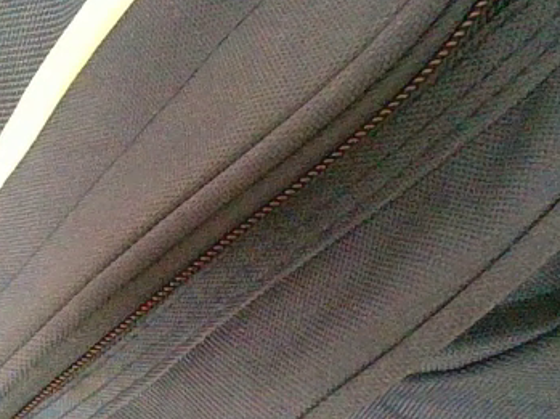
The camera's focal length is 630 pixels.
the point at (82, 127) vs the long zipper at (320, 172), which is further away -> the point at (82, 127)
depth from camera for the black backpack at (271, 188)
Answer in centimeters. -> approximately 11.1 cm
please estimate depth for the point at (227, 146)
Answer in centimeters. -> approximately 11.1 cm
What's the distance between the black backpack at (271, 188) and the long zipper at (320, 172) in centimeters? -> approximately 0.9 cm
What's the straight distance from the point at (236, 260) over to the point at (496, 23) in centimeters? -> approximately 5.9 cm
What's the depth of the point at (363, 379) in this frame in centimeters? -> approximately 11.0 cm
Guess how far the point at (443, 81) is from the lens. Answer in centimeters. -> approximately 10.6 cm
